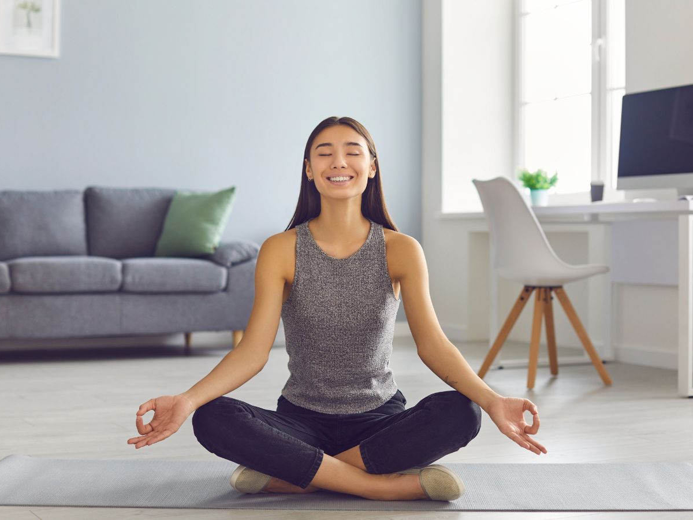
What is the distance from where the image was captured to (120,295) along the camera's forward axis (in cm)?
429

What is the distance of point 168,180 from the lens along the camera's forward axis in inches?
199

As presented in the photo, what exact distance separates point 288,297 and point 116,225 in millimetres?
3039

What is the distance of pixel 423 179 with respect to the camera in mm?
5547

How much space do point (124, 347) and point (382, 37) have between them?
2.30 metres

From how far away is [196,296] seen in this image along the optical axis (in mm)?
4414

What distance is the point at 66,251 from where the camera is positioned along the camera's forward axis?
463 cm

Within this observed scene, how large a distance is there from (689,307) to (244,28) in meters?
3.06

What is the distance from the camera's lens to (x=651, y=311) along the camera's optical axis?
13.3ft

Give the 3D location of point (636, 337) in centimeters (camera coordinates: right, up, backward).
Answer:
(128, -34, -413)

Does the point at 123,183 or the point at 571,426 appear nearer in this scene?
the point at 571,426

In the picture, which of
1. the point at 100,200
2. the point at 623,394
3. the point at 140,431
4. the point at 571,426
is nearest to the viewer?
the point at 140,431

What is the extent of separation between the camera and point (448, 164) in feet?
17.6

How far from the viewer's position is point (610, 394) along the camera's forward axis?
321 cm

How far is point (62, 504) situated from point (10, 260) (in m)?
2.76

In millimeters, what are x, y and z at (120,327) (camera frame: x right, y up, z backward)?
(-1023, -305, -4291)

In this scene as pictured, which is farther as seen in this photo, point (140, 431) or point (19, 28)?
point (19, 28)

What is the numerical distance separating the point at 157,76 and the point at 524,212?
2470mm

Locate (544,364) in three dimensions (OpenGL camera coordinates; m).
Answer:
(0.84, -0.44, -3.95)

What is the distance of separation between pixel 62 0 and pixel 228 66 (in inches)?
35.8

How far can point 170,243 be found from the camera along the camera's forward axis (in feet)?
15.2

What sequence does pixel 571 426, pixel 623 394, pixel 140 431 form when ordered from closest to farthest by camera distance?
pixel 140 431, pixel 571 426, pixel 623 394

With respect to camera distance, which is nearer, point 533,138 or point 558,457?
point 558,457
